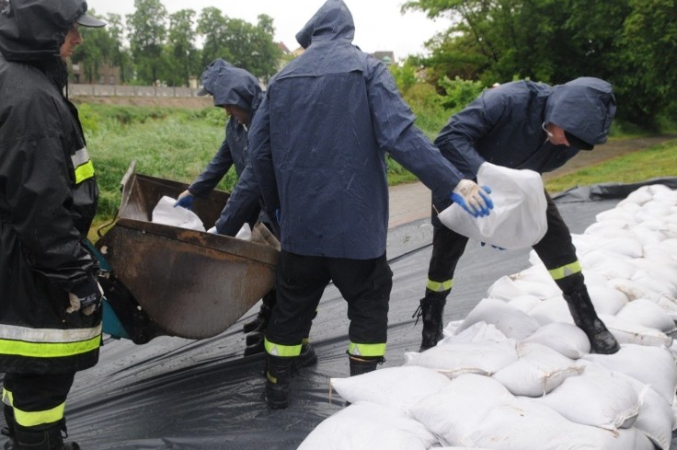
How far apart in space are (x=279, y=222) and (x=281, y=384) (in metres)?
0.68

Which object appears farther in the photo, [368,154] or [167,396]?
[167,396]

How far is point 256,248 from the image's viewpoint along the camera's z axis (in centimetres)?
247

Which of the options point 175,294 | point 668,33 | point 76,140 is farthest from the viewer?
point 668,33

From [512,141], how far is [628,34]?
13.4 meters

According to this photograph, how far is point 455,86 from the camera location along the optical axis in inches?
628

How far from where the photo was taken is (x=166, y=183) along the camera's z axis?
10.9 feet

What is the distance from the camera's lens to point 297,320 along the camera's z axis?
2.49 meters

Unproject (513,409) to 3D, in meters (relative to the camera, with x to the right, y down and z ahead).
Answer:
(0.51, 0.54, 1.87)

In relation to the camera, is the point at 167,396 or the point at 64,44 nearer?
the point at 64,44

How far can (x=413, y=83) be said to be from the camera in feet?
56.2

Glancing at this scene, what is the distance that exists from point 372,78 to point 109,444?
160 centimetres

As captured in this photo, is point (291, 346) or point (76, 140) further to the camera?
point (291, 346)

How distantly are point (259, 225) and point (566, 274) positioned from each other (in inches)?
53.0

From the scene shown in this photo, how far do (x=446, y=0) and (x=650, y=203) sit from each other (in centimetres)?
1642

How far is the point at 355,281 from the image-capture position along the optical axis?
240 cm

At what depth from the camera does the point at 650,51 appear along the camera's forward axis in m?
14.5

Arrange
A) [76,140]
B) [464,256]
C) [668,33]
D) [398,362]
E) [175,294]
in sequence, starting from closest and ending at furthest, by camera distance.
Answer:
1. [76,140]
2. [175,294]
3. [398,362]
4. [464,256]
5. [668,33]

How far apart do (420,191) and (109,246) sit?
6.66m

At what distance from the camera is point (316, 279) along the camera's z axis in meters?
2.46

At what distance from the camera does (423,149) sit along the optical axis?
7.21 ft

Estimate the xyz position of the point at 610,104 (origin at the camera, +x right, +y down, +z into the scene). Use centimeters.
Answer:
(108, -48, 257)

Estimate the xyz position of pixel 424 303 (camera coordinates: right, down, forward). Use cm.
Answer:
(42, 38, 316)
